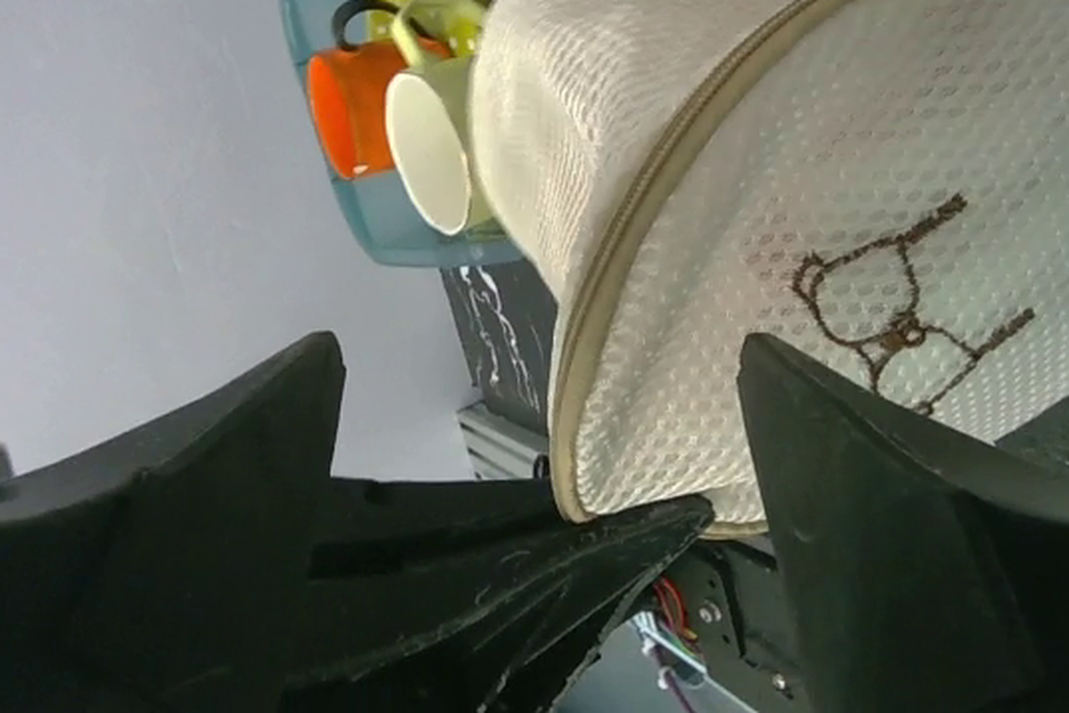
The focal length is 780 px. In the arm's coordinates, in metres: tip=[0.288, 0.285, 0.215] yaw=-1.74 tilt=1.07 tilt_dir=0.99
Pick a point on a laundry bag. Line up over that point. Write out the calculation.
Laundry bag: at (876, 150)
Going straight down, the gripper lands at: (607, 324)
Offset right in the image ≈ 0.012 m
Offset up in the image ≈ 0.029 m
Image right, in the arm's axes = (cos(yaw), sin(yaw)) = (cos(-1.74), sin(-1.74)) = (-0.168, -0.986)
Image up, in the arm's axes = (-sin(yaw), cos(yaw)) = (0.986, -0.168)
Move = offset right * image right + offset up * image up = 0.012 * (-0.168, -0.986) + 0.029 * (0.986, -0.168) = (0.027, -0.017) m
Goal = tip + move = (0.288, 0.285) + (0.027, -0.017) = (0.315, 0.268) m
Length of the move = sqrt(0.027^2 + (-0.017)^2) = 0.032 m
Lined up to begin with (within 0.02 m)? 0.032 >= 0.02, so no
